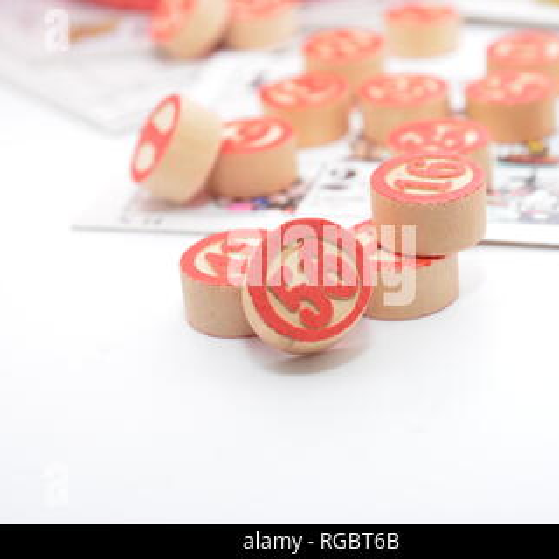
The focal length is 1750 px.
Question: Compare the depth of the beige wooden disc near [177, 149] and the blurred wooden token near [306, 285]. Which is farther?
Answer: The beige wooden disc

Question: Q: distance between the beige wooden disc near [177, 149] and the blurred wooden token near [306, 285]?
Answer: Approx. 6.3 cm

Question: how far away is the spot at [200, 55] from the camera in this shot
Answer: Approx. 43.6 cm

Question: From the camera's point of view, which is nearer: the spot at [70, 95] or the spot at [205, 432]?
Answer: The spot at [205, 432]

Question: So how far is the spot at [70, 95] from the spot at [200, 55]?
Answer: Approx. 3.8 cm

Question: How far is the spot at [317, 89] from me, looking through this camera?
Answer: Approx. 38.4 cm

